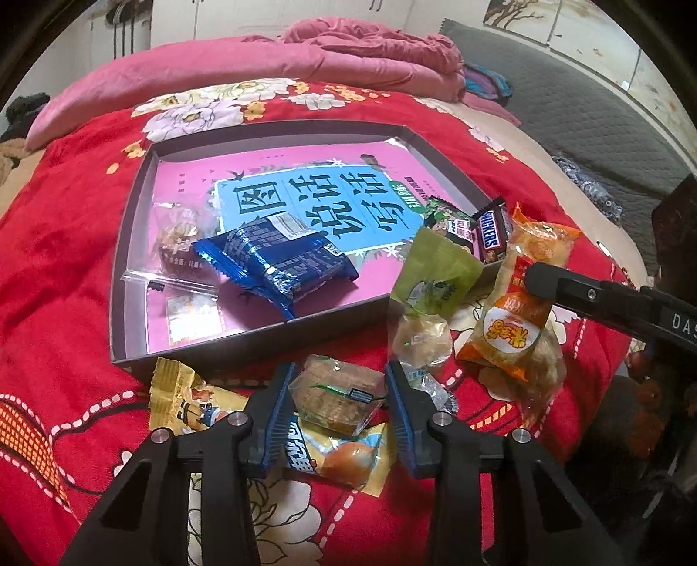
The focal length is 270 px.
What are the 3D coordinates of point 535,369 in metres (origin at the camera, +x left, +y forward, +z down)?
(-0.123, 0.135, 0.046)

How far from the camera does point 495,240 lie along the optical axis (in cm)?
18.9

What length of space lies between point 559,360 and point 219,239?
22.4cm

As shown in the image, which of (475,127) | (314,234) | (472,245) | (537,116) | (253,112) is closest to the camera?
(314,234)

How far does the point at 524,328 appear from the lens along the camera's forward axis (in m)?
0.12

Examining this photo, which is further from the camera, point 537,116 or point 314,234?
point 537,116

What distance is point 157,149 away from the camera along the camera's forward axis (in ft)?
0.61

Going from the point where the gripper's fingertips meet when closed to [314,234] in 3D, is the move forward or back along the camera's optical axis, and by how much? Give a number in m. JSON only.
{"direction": "forward", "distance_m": 0.024}

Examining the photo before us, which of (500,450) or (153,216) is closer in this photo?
(500,450)

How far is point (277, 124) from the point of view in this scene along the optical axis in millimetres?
233

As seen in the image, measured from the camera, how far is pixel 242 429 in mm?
71

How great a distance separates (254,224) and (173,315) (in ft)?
0.23

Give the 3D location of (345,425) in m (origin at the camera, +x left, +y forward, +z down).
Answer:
(-0.001, 0.100, 0.051)

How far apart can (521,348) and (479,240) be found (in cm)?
11.7

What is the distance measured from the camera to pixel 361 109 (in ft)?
1.08

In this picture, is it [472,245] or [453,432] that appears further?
[472,245]

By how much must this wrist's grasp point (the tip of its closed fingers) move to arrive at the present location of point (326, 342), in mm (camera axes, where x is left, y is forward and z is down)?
(9, 13, -11)

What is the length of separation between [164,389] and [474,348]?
16.2 cm

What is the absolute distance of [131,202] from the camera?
0.14 meters

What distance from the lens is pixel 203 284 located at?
0.461ft

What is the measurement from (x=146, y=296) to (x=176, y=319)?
0.098ft

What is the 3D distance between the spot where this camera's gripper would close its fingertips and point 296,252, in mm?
63

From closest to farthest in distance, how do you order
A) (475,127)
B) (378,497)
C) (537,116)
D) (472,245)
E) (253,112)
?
(378,497), (472,245), (253,112), (475,127), (537,116)

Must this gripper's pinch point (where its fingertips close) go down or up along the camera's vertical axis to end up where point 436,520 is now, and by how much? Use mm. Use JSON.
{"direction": "down", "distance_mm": 16}

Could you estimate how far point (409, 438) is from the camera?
73mm

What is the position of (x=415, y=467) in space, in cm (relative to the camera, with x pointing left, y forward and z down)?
(-2.1, 6.4, 4.8)

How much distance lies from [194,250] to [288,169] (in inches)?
5.50
